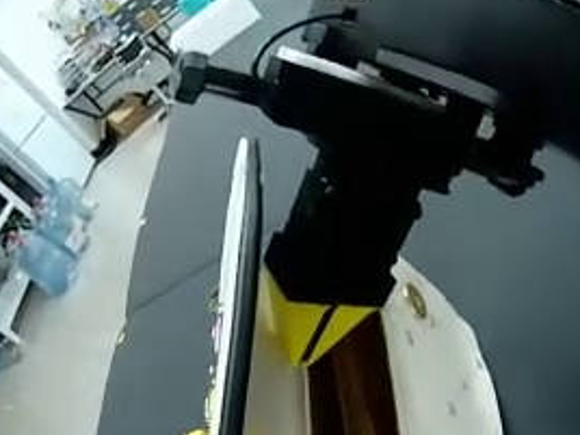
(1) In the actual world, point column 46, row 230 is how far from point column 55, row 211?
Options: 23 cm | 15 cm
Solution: 23 cm
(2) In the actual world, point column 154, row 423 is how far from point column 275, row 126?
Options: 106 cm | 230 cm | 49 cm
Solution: 49 cm
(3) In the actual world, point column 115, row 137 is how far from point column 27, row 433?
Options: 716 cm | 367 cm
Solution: 367 cm
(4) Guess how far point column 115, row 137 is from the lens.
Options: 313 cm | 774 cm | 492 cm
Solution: 492 cm
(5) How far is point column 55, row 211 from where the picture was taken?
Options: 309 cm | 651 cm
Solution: 309 cm
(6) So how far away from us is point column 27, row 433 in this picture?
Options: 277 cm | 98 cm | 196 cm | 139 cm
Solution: 196 cm
